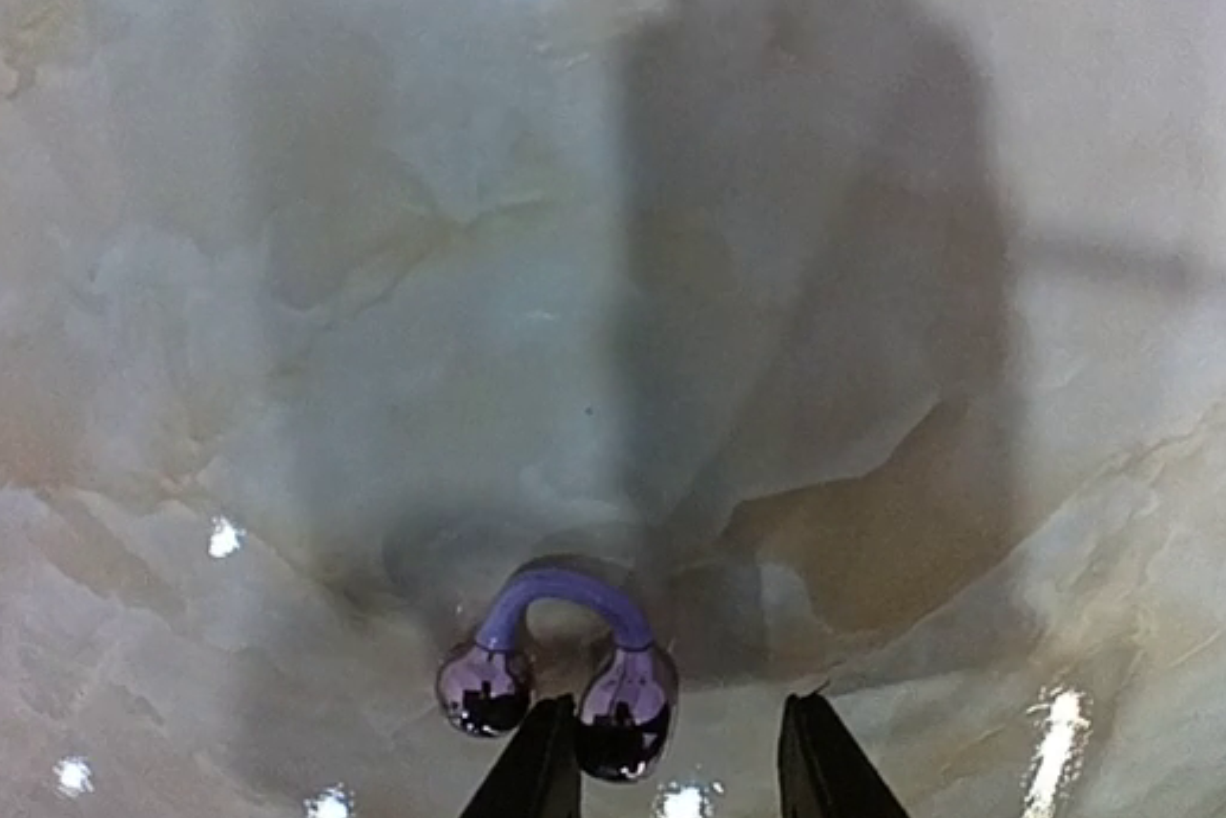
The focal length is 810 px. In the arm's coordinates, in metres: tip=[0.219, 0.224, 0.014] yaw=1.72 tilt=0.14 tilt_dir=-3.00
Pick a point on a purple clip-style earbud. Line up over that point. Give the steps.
Purple clip-style earbud: at (484, 686)
Where the gripper would land: (679, 734)
Error right in the picture ≈ -0.024 m
Error up in the picture ≈ 0.006 m
Picture right, in the arm's axes = (cos(yaw), sin(yaw)) = (cos(1.72), sin(1.72)) = (-0.149, 0.989)
Picture up, in the arm's axes = (-sin(yaw), cos(yaw)) = (-0.989, -0.149)
Move = error right × picture right + error up × picture up = -0.024 × (-0.149, 0.989) + 0.006 × (-0.989, -0.149) = (-0.002, -0.025) m
Target = tip + move = (0.219, 0.224) + (-0.002, -0.025) = (0.217, 0.199) m
Distance to move = √((-0.002)² + (-0.025)²) = 0.025 m
Already lined up (within 0.02 m)? 0.025 ≥ 0.02, so no
